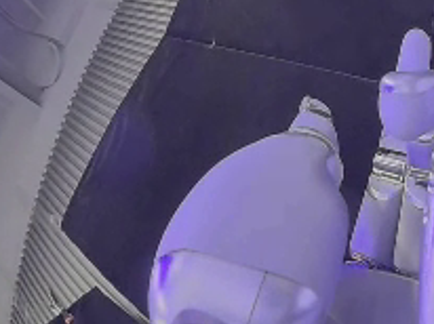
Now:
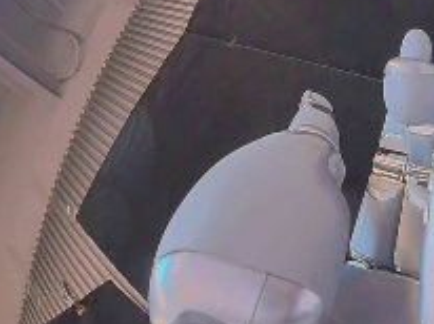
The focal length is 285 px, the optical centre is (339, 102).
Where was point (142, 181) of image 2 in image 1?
[125, 186]
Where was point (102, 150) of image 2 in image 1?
[84, 157]
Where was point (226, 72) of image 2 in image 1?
[207, 74]
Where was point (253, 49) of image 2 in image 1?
[233, 50]
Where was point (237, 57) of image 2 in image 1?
[217, 59]
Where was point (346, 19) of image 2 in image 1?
[324, 18]
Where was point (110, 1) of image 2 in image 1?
[90, 6]
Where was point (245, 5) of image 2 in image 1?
[224, 7]
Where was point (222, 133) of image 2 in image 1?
[204, 134]
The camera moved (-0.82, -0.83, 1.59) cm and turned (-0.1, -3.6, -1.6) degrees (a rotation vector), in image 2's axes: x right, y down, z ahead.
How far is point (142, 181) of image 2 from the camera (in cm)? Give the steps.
Match in image 1: (125, 186)
Lens distortion: too large to triangulate
Estimated depth: about 78.5 cm
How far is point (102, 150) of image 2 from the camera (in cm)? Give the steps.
Match in image 1: (84, 157)
Lens distortion: too large to triangulate
Estimated depth: about 100.8 cm
